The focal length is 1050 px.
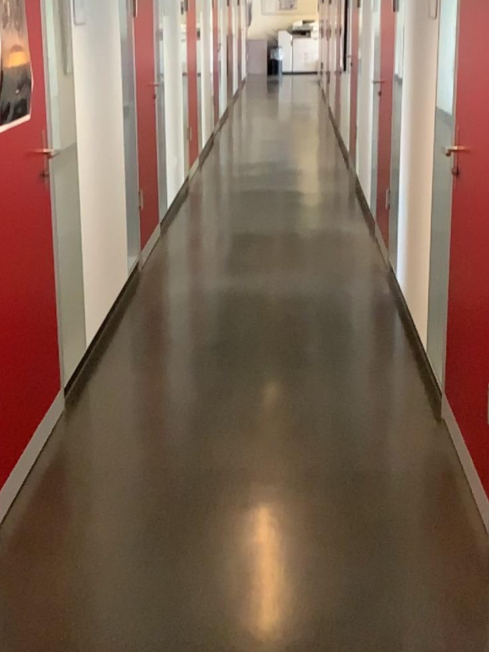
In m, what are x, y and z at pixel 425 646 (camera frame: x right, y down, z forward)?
(0.45, 0.79, 2.70)

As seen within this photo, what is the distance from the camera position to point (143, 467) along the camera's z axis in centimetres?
369

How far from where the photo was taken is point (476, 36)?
3494 mm

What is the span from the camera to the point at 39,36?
3.70 metres

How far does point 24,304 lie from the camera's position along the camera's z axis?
3.58 m

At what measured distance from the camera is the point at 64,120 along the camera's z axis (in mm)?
4194

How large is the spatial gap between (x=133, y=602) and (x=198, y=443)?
1.07 meters

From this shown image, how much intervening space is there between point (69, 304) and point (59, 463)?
0.89 metres

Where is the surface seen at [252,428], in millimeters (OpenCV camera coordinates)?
(30, 383, 4024)

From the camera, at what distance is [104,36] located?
15.7 ft

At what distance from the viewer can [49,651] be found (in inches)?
105

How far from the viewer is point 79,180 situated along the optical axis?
4.47 metres

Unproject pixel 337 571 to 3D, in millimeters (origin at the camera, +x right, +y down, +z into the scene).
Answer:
(258, 686, 3026)

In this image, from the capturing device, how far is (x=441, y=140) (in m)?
4.00
